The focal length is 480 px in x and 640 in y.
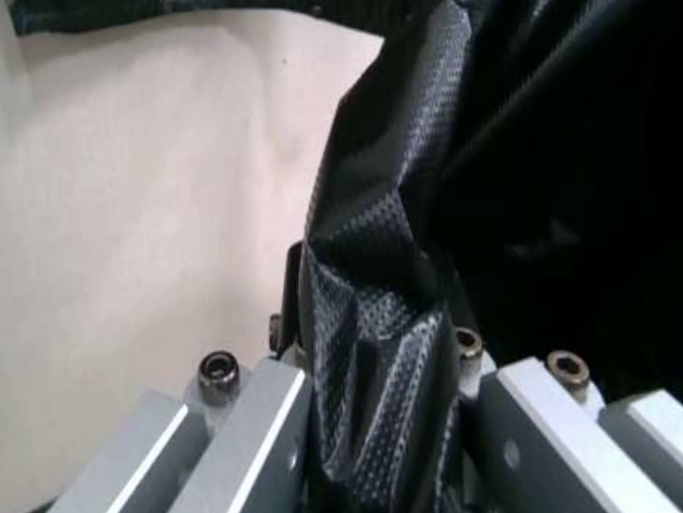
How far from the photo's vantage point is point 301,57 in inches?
15.57

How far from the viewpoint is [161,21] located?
1.067 feet

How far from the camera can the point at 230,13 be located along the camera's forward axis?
349mm

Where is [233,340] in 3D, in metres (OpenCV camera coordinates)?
(-0.109, 0.063, 0.480)

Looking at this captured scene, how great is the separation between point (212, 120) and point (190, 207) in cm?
6.0

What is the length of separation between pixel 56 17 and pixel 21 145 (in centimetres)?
7.7

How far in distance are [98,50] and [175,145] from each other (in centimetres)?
7.7

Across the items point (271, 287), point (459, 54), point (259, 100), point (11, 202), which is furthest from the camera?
point (271, 287)

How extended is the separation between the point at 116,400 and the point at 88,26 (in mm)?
258

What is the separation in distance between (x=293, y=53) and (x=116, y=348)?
0.246 m

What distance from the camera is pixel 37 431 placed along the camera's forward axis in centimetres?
39.9

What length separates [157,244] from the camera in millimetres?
391

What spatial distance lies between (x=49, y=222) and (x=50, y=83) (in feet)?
0.260

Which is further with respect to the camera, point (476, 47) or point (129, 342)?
point (129, 342)

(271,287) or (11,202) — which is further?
(271,287)

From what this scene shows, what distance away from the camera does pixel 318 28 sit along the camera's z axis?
0.394m

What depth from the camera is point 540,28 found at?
133mm

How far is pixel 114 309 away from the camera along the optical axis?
0.394 meters

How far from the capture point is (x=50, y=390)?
0.391 meters

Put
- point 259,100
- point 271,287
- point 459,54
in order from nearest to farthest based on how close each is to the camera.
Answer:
1. point 459,54
2. point 259,100
3. point 271,287

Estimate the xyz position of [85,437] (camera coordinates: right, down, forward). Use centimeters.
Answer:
(-23.6, 12.5, 42.9)

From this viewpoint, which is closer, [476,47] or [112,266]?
[476,47]

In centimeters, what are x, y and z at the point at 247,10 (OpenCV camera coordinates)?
(-7.3, -14.3, 35.6)
